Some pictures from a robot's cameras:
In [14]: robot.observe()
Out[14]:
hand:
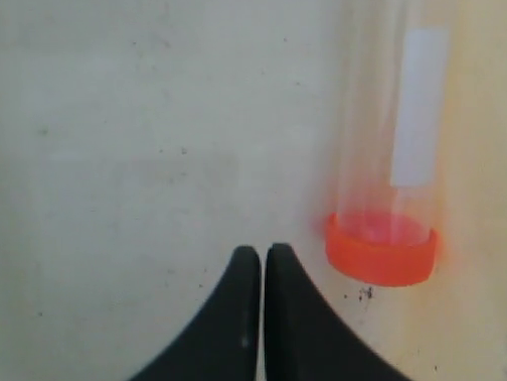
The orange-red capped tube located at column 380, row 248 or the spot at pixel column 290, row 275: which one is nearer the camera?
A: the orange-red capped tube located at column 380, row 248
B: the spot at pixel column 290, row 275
B
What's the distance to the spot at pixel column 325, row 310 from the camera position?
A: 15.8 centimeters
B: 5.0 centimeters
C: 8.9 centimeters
C
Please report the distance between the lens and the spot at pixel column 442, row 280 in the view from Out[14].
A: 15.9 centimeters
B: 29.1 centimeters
A
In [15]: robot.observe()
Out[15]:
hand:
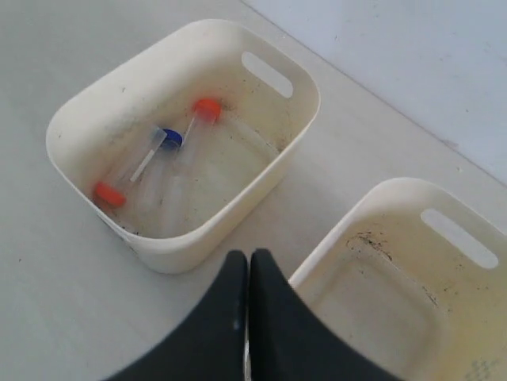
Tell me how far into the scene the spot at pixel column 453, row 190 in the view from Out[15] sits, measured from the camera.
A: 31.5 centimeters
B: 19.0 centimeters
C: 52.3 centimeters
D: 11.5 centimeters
C
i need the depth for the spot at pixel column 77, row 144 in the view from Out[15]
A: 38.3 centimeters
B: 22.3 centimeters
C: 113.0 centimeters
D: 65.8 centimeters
A
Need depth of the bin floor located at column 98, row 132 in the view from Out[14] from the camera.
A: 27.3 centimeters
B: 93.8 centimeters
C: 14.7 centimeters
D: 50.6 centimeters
C
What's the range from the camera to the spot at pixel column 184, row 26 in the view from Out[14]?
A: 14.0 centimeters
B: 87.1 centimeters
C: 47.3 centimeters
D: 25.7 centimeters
A
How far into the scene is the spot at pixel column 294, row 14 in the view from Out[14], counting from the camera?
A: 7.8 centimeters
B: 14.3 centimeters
B
